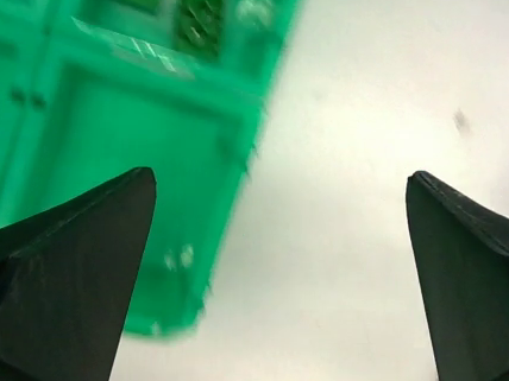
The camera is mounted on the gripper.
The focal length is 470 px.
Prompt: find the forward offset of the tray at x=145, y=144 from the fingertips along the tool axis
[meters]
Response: 0.110 m

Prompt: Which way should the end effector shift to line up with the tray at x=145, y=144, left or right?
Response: left

